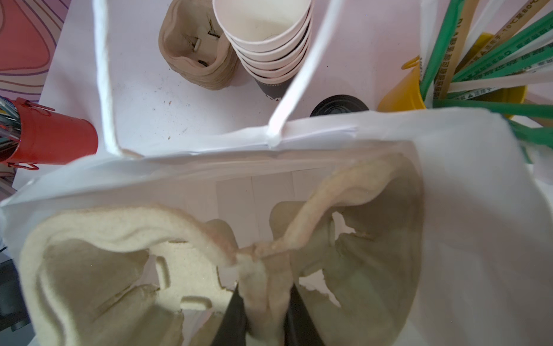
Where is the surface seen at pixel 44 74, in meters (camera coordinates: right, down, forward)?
(-0.550, -0.216, 0.433)

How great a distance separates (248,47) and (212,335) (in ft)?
0.688

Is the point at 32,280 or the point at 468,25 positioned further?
the point at 468,25

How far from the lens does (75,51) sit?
1.299 feet

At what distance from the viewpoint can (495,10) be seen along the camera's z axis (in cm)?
18.7

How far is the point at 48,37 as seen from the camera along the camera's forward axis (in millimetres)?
415

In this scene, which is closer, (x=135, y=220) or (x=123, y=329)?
(x=135, y=220)

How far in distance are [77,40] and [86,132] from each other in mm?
200

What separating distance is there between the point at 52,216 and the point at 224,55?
260 millimetres

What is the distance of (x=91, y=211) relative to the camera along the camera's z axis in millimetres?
78

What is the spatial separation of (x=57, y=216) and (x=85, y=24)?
0.544 m

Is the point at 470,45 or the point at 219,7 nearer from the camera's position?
the point at 219,7

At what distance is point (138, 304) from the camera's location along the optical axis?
0.115 metres

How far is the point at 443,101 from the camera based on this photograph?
22.8 centimetres

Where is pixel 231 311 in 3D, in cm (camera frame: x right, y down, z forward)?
(-1.6, 4.6, 7.0)

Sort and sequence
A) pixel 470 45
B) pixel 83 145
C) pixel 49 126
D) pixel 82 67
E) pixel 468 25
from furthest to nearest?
1. pixel 82 67
2. pixel 83 145
3. pixel 49 126
4. pixel 470 45
5. pixel 468 25

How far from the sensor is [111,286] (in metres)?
0.106

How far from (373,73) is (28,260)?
41.4cm

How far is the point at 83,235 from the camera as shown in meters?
0.079

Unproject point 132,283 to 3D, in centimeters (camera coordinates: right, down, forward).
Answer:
(-9.1, 6.5, 12.0)

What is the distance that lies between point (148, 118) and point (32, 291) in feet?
1.183

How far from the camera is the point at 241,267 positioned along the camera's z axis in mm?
74

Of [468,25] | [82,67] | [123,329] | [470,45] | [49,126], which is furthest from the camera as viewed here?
[82,67]
